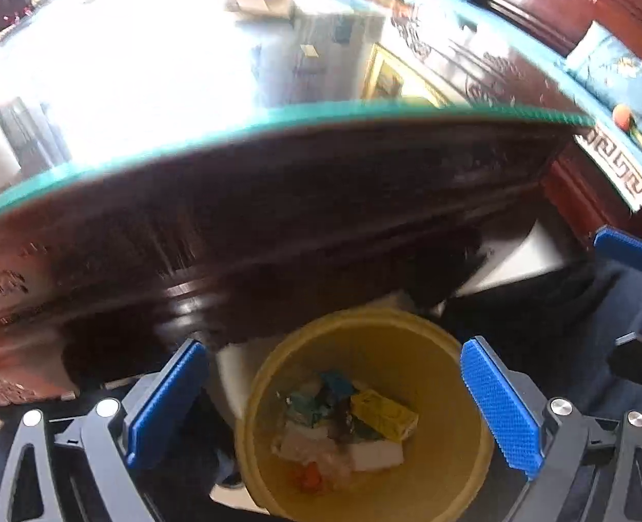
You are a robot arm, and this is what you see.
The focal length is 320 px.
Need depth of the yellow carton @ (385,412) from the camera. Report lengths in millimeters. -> 467 mm
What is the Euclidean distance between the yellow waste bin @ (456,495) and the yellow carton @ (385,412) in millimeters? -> 218 mm
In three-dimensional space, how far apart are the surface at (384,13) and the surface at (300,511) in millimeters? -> 556 mm
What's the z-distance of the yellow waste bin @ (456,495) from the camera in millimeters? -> 253 mm
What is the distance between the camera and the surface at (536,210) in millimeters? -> 409 mm
